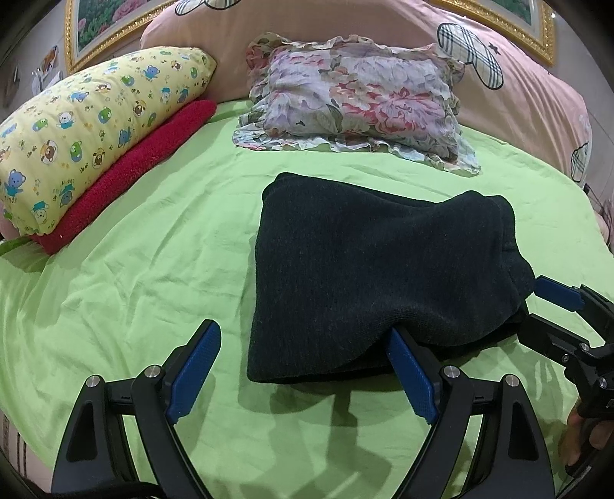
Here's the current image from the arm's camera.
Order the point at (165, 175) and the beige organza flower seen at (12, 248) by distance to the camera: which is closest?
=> I can't spot any beige organza flower.
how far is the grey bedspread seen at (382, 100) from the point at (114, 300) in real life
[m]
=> I don't see a grey bedspread.
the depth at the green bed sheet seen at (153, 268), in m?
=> It's roughly 0.198 m from the lens.
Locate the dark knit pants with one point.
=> (368, 268)
